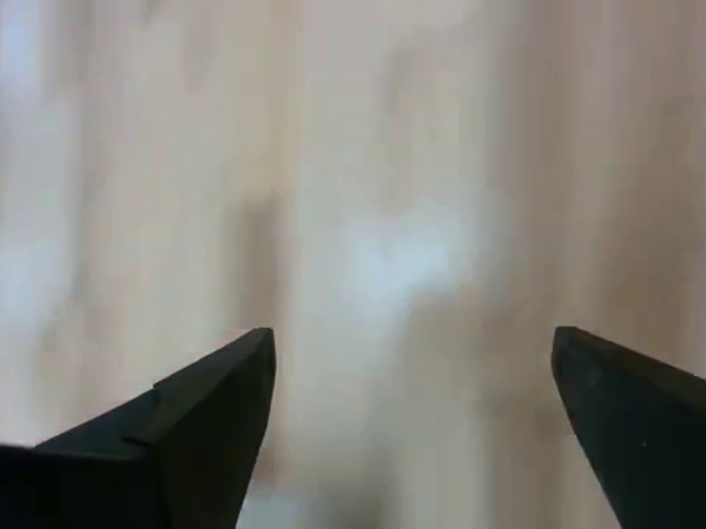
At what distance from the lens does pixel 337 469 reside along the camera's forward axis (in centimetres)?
22.4

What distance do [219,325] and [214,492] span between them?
0.17 meters

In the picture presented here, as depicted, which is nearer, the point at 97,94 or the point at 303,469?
the point at 303,469

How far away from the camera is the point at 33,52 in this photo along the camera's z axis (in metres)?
0.28

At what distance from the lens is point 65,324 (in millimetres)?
272

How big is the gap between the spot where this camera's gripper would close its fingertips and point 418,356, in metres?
0.11

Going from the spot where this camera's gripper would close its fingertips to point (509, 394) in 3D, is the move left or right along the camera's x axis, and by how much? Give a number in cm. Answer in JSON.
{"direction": "right", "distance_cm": 5.3}

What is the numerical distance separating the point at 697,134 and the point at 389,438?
178 millimetres

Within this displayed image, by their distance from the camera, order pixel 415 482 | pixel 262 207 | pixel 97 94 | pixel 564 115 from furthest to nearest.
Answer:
pixel 97 94 → pixel 262 207 → pixel 415 482 → pixel 564 115

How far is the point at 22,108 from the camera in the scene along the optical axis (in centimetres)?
28.0

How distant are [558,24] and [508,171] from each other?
0.206ft

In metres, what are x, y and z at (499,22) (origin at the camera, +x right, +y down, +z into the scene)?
(0.062, -0.102, 0.199)

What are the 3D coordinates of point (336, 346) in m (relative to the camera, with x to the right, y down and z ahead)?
(-0.008, 0.038, 0.223)

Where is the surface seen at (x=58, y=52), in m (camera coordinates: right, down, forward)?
(-0.165, -0.119, 0.271)

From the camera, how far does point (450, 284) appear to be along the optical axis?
207 mm

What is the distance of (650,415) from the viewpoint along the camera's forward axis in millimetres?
72

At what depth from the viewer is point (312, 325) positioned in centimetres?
22.7

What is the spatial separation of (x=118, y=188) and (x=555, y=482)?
25.7 centimetres

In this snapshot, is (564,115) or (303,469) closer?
(564,115)

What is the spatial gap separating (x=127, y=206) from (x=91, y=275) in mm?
44

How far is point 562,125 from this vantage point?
192 millimetres

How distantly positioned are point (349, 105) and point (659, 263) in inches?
5.80

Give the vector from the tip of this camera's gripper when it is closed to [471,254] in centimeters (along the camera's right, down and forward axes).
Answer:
(3.7, -2.4, 9.5)

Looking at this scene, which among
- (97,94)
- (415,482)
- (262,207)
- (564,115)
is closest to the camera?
(564,115)

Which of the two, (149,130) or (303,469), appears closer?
(303,469)

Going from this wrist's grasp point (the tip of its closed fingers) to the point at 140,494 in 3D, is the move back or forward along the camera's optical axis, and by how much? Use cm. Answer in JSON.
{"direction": "back", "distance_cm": 5.2}

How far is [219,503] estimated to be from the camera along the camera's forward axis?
0.08 meters
